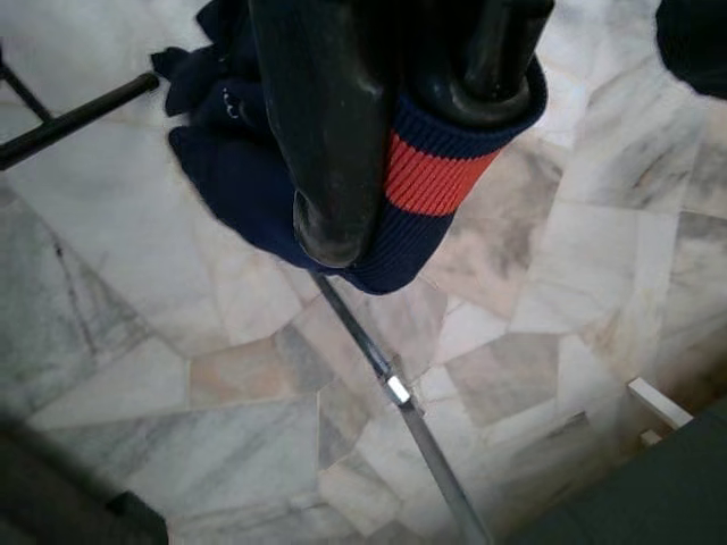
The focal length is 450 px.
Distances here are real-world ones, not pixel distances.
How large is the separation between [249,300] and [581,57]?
28.93 inches

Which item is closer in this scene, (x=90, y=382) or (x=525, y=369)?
(x=90, y=382)

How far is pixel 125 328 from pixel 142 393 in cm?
13.8

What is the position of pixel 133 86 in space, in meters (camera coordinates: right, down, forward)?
(-0.305, -0.254, 0.607)

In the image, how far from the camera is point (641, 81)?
0.867 metres

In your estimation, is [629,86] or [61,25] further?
[629,86]

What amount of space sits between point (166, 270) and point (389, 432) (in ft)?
2.012

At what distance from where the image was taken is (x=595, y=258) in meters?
1.018

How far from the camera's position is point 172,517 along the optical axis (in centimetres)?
96.3

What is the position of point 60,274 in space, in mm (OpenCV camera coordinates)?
(-482, -5, 726)

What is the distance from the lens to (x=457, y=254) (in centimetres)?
90.6

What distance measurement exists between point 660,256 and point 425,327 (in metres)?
0.602

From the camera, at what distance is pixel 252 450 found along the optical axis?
3.146 ft

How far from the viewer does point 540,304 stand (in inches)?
40.50

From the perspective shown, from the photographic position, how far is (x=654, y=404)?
1.140 meters

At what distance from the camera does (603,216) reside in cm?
97.5

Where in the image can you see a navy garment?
[244,169]

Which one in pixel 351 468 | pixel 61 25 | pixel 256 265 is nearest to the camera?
pixel 61 25
